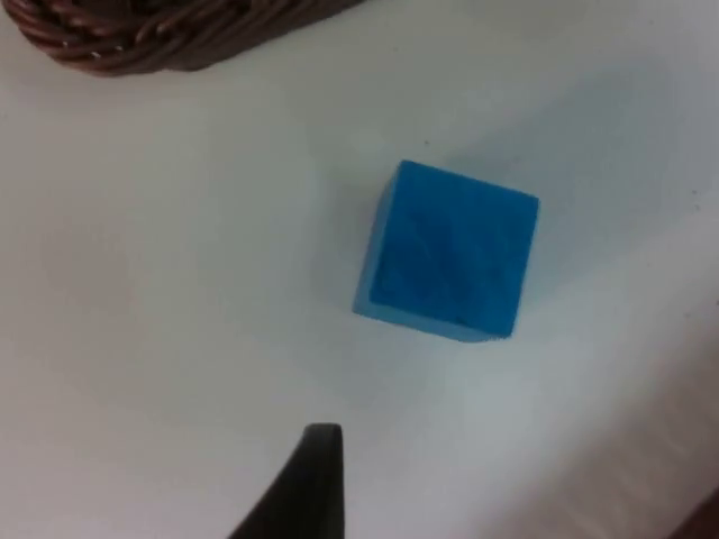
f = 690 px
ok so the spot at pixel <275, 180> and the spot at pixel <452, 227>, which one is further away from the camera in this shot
the spot at pixel <275, 180>
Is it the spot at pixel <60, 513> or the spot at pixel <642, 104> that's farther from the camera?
the spot at pixel <642, 104>
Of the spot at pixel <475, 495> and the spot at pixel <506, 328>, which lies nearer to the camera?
the spot at pixel <506, 328>
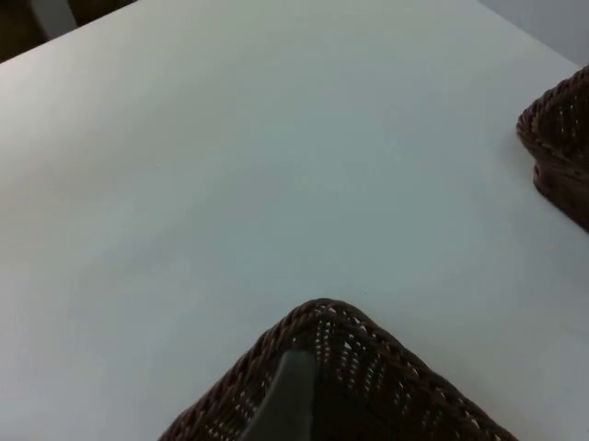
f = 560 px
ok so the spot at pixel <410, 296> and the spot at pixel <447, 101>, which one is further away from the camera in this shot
the spot at pixel <447, 101>
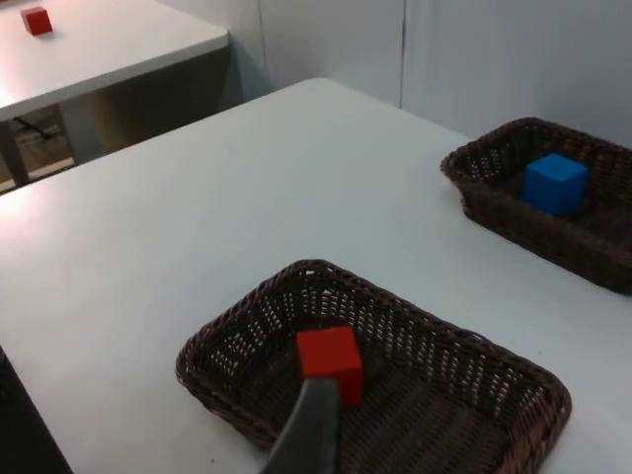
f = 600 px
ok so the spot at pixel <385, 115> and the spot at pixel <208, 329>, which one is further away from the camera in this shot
the spot at pixel <385, 115>
